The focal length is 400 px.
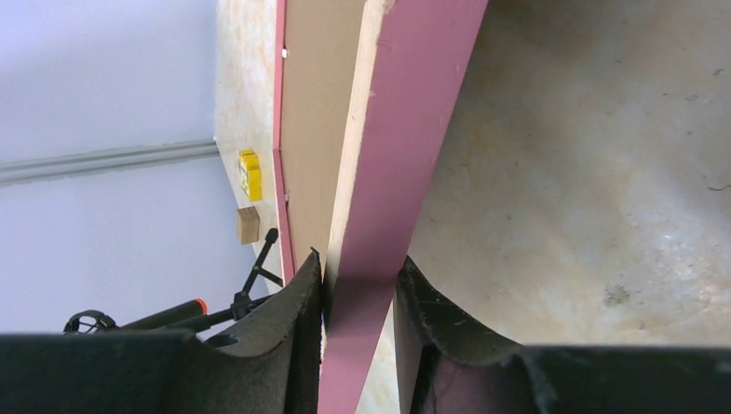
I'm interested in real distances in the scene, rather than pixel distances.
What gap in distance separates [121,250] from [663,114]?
811mm

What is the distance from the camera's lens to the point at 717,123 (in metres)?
0.126

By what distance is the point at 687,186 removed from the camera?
0.446 feet

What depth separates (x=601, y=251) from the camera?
0.549 ft

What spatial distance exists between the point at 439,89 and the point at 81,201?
866 mm

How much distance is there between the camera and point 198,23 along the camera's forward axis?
668 mm

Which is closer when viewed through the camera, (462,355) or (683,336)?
(462,355)

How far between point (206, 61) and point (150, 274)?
1.312ft

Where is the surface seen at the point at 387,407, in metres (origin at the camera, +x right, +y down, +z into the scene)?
(0.021, 0.190, 0.378)

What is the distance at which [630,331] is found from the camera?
0.533ft

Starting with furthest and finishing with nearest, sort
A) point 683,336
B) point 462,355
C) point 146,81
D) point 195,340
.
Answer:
1. point 146,81
2. point 683,336
3. point 462,355
4. point 195,340

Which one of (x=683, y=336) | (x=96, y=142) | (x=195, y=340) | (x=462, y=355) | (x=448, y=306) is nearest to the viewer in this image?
(x=195, y=340)

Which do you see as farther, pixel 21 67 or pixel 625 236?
pixel 21 67

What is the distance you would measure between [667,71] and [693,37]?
0.037ft

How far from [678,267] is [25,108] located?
2.877 feet

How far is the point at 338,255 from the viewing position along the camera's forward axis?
11.3 centimetres

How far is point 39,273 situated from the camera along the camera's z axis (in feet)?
2.168

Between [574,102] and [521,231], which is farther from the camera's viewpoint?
[521,231]

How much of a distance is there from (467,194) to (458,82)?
5.80 inches

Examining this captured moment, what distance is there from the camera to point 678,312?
146mm

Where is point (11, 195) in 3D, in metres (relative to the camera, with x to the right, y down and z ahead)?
(-0.646, -0.021, 0.719)

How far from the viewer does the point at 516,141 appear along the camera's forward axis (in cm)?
19.3

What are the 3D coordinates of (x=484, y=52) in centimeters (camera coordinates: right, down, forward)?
(5.9, -7.6, 19.8)
